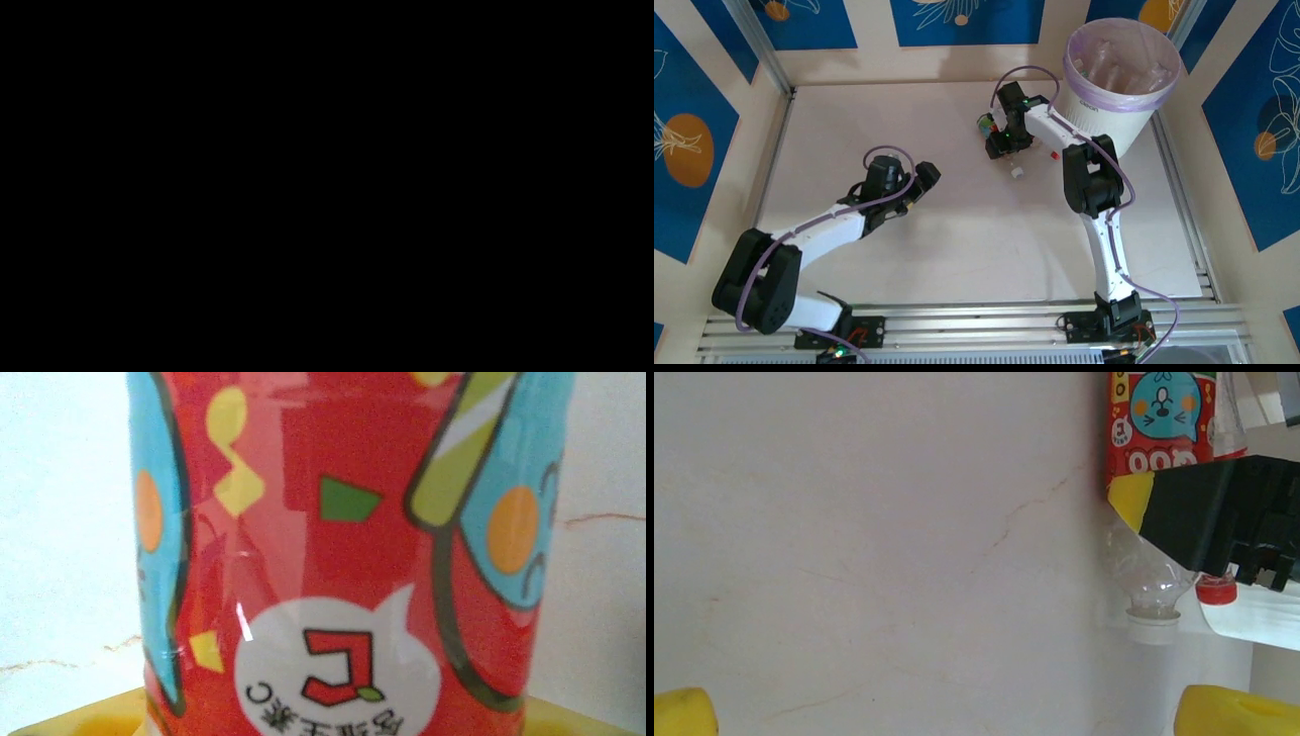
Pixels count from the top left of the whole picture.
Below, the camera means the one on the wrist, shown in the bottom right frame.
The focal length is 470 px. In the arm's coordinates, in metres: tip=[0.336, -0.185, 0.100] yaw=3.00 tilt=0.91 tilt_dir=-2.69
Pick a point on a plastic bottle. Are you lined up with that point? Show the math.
Plastic bottle: at (1166, 385)
Going straight down, the gripper lands at: (761, 650)
Gap right in the picture ≈ 0.199 m
Gap up in the picture ≈ 0.118 m
Picture right, in the arm's axes = (cos(yaw), sin(yaw)) = (cos(3.00), sin(3.00)) = (-0.990, 0.141)
Picture up, in the arm's axes = (-sin(yaw), cos(yaw)) = (-0.141, -0.990)
Move = gap right × picture right + gap up × picture up = 0.199 × (-0.990, 0.141) + 0.118 × (-0.141, -0.990) = (-0.214, -0.089) m
Target = tip + move = (0.336, -0.185) + (-0.214, -0.089) = (0.122, -0.274) m
Distance to move = √((-0.214)² + (-0.089)²) = 0.232 m
Lined up (within 0.02 m)? 0.232 ≥ 0.02, so no
